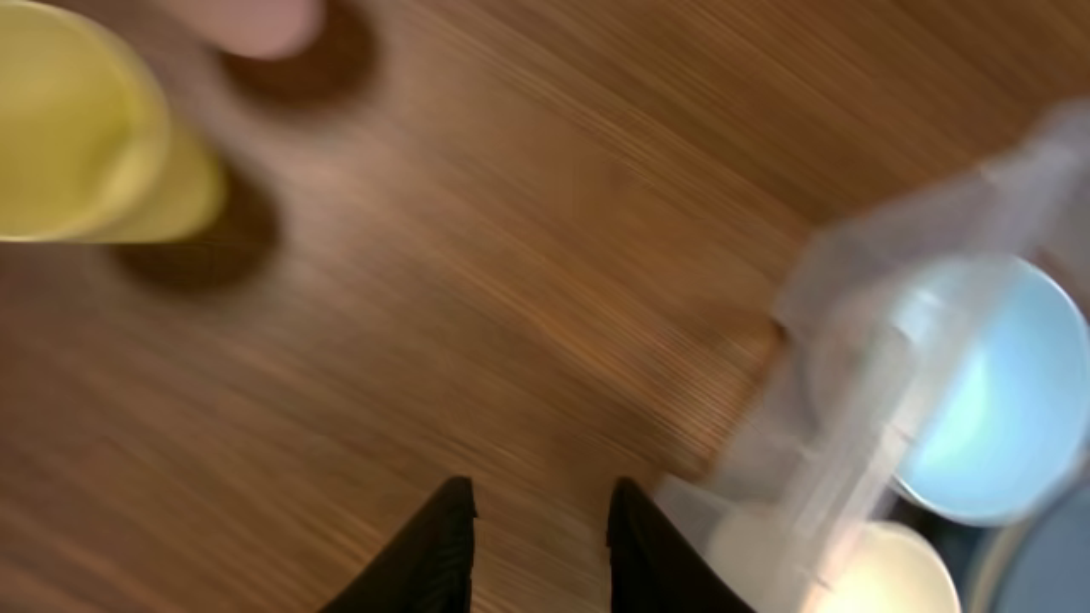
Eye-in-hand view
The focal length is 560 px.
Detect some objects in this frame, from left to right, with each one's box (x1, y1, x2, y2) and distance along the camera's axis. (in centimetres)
- yellow cup: [0, 0, 223, 242]; 24.1 cm
- light blue cup: [892, 257, 1090, 526]; 28.4 cm

